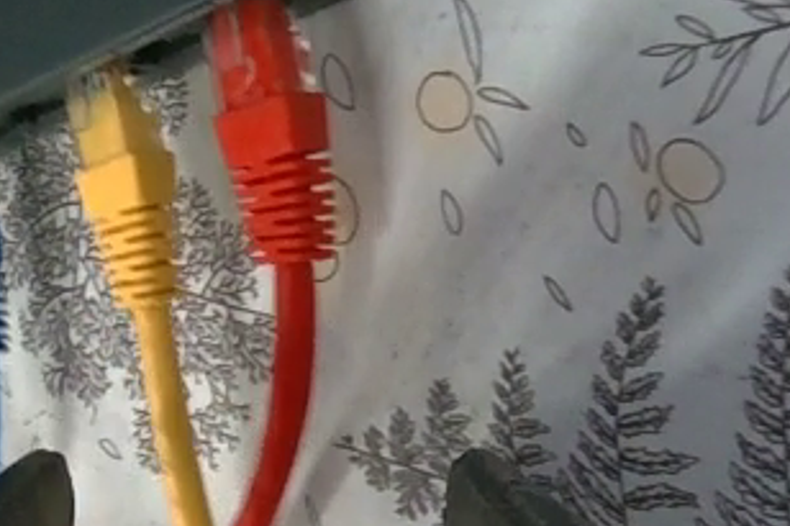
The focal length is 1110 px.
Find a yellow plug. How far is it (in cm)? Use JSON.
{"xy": [129, 168], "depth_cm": 16.0}
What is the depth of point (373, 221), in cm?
15.7
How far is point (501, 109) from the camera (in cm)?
14.2
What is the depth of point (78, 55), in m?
0.154
